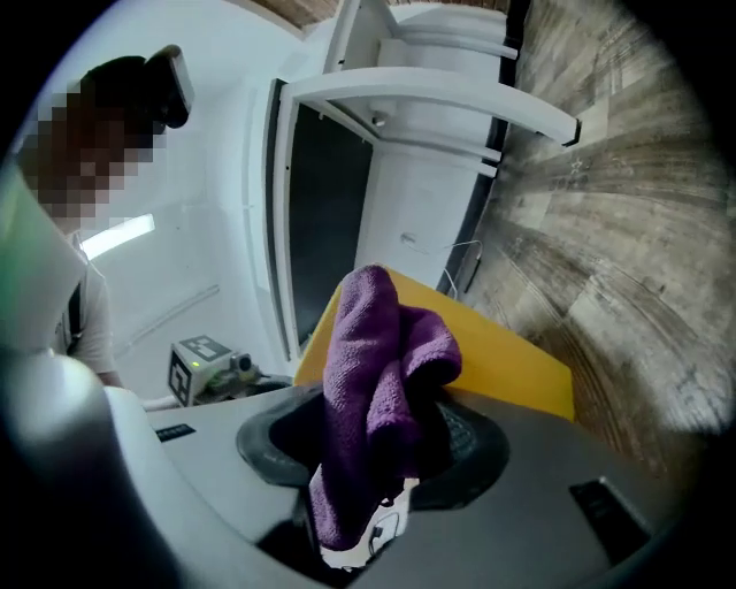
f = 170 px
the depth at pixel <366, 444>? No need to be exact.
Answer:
3 in
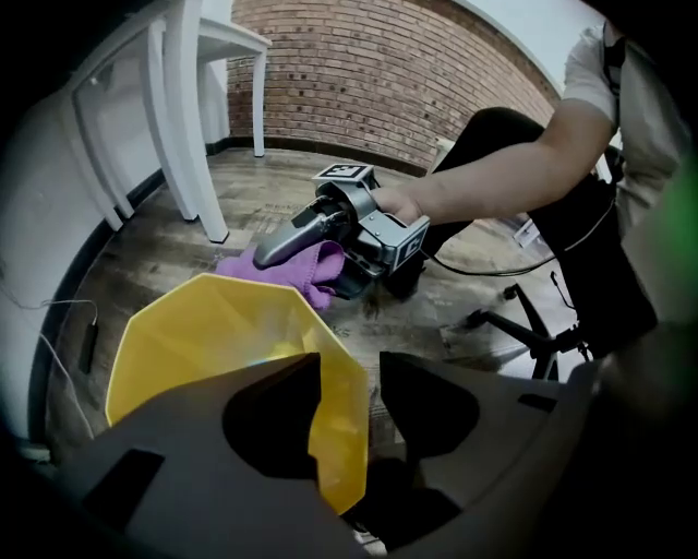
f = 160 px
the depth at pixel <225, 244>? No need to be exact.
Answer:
19 in
